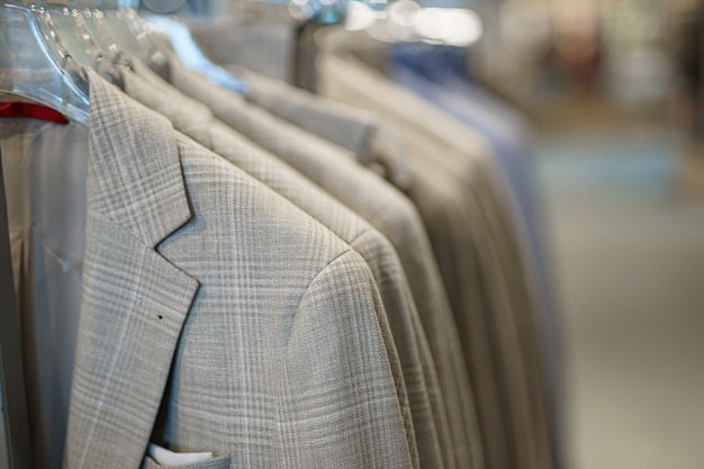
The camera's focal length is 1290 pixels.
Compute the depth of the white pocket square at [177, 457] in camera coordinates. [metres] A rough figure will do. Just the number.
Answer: 1.3
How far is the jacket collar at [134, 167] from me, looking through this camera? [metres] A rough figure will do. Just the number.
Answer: 1.3
